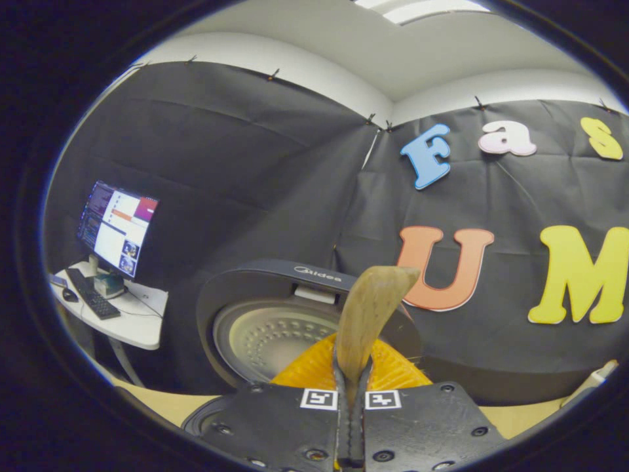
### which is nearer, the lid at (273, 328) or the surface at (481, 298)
the lid at (273, 328)

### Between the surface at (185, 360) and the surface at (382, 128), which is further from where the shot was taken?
the surface at (382, 128)

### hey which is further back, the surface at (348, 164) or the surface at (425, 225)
the surface at (348, 164)

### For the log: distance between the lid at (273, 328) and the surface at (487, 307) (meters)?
0.567 m

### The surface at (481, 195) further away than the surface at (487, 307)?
yes

